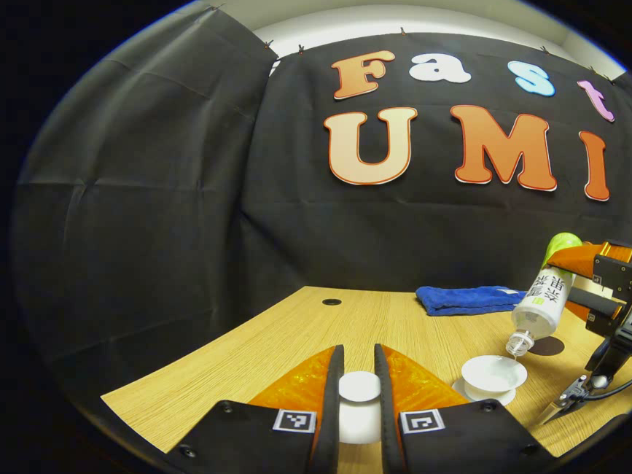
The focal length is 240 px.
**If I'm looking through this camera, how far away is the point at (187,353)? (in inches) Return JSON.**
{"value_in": 19.8}

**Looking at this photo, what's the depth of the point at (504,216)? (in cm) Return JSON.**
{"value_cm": 55.2}

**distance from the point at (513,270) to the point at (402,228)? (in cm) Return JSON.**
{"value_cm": 42.0}

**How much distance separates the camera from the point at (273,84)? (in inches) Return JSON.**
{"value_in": 34.9}

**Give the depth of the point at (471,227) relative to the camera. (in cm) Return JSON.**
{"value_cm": 60.5}

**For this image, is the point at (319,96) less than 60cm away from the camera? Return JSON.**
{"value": false}

